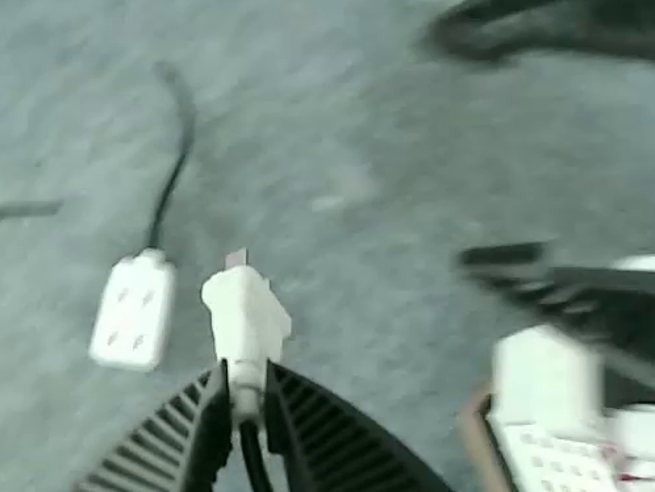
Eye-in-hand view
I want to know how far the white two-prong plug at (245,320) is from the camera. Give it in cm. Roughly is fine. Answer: 13 centimetres.
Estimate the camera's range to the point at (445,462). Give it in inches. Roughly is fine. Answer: 11 inches.
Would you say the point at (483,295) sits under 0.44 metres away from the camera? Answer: Yep.
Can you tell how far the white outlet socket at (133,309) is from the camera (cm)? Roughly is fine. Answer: 28 centimetres.
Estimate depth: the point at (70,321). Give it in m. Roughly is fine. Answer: 0.29 metres.
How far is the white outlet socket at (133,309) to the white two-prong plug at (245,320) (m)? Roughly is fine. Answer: 0.17 metres.
